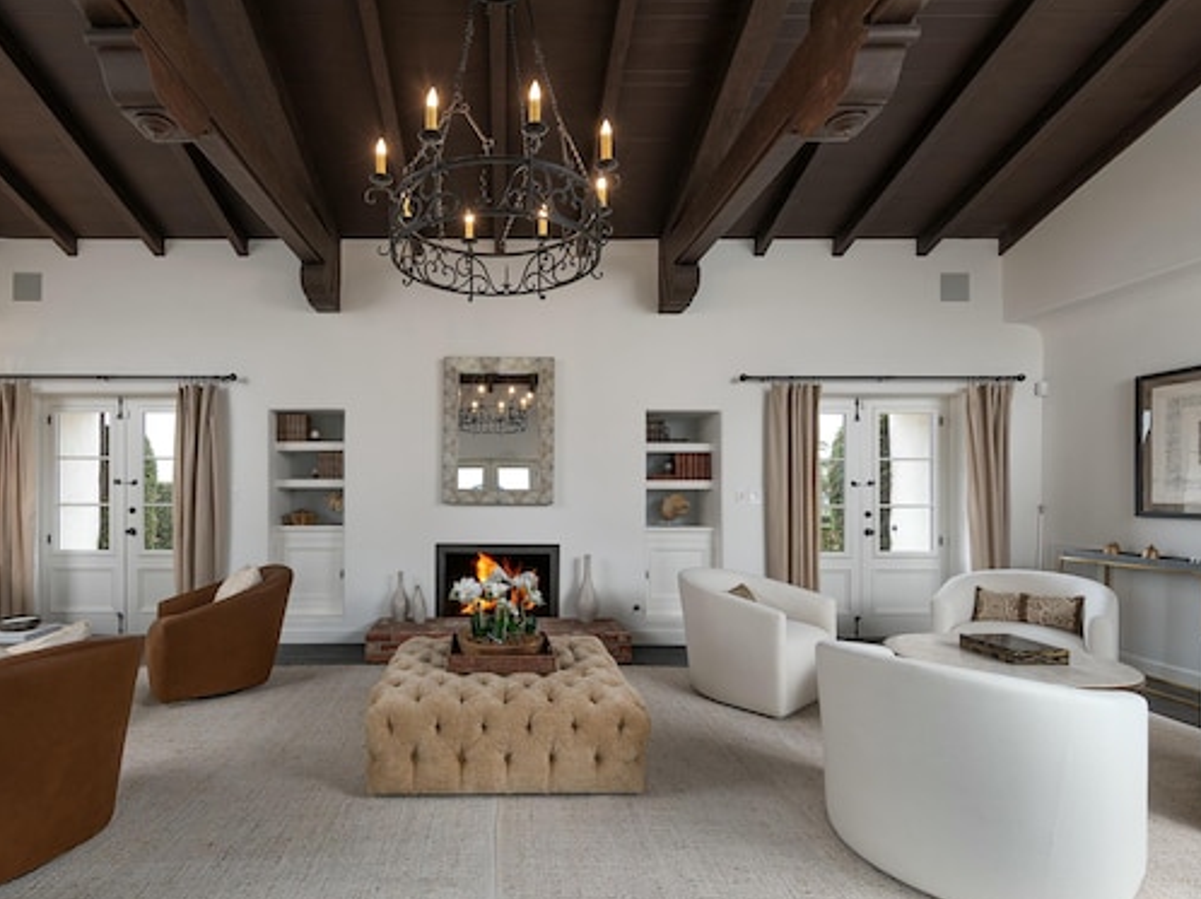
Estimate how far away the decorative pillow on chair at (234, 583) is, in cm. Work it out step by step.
Edges: (213, 599), (261, 574)
Physical span: about 37.0 cm
Apparent span = sqrt((261 - 213)^2 + (599 - 574)^2) = 54 px
Focal length: about 720 px
Depth = focal length * physical span / apparent span = 720 * 37.0 / 54 = 493.3 cm
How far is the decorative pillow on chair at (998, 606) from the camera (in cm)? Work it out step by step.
Edges: (974, 604), (1023, 604)
Physical span: about 34.5 cm
Apparent span = 1023 - 974 = 49 px
Depth = focal length * physical span / apparent span = 720 * 34.5 / 49 = 506.9 cm
